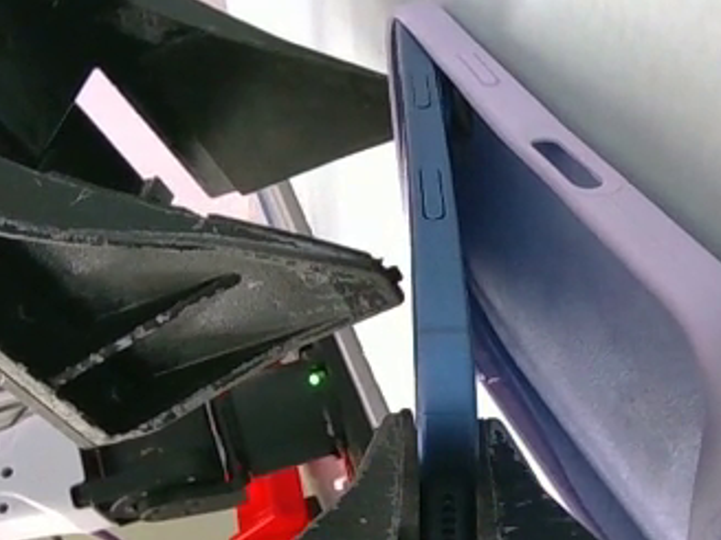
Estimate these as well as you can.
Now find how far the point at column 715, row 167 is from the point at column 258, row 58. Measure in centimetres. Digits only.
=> 15.4
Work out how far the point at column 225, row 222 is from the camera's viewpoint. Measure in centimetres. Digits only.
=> 19.4
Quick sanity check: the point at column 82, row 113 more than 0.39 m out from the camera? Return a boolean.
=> false
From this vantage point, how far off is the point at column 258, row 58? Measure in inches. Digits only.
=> 9.8
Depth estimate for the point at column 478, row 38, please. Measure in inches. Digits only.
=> 8.0
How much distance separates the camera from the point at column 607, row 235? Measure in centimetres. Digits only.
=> 13.2
